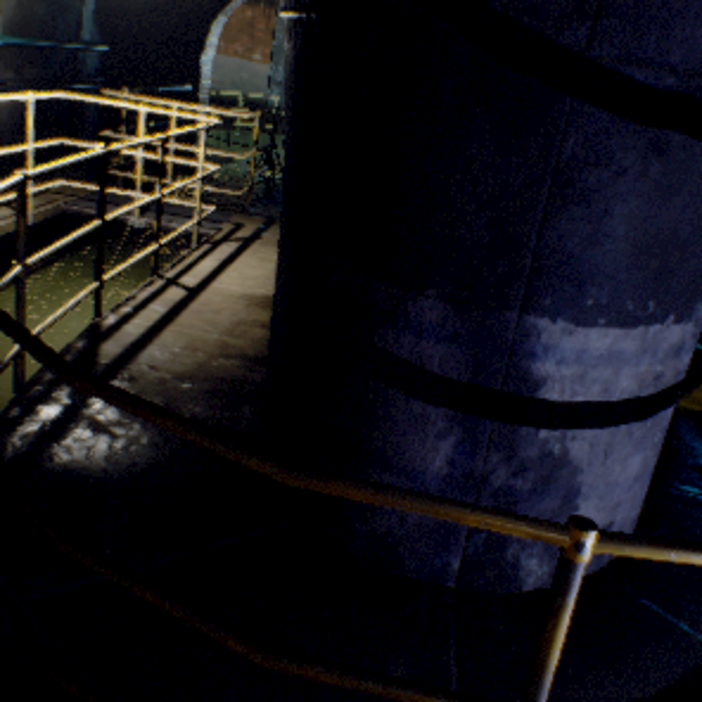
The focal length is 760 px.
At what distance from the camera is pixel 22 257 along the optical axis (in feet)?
13.9

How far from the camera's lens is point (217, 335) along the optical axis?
5.74 m

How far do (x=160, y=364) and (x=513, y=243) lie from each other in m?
3.03

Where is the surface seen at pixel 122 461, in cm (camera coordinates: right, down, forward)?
(-115, 55, 394)

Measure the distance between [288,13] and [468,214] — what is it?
1.29m

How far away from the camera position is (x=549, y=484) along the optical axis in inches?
125

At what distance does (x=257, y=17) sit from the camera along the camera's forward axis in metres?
28.0

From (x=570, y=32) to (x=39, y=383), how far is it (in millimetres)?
3592

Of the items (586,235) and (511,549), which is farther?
(511,549)

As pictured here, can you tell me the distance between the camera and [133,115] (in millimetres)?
15217

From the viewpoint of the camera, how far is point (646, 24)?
2366 millimetres

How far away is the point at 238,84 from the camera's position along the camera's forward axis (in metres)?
28.7

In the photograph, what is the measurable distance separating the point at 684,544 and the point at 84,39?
39.5 feet

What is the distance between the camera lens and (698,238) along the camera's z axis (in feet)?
9.68

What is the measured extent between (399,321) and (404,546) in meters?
1.01

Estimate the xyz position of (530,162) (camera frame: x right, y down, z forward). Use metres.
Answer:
(0.64, -0.67, 2.64)

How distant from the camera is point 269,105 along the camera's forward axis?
29.3 metres

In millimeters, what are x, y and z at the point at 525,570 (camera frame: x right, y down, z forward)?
(777, 956, 3347)

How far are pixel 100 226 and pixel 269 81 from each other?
25.5 metres
